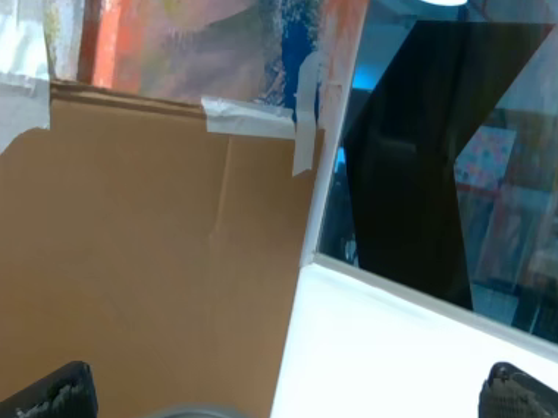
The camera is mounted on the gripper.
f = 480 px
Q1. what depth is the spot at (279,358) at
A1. 35.1in

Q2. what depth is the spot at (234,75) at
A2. 25.4in

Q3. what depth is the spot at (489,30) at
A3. 27.5in

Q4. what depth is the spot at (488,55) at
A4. 27.5in

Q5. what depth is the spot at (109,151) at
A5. 20.8in

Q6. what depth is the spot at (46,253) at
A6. 19.8in

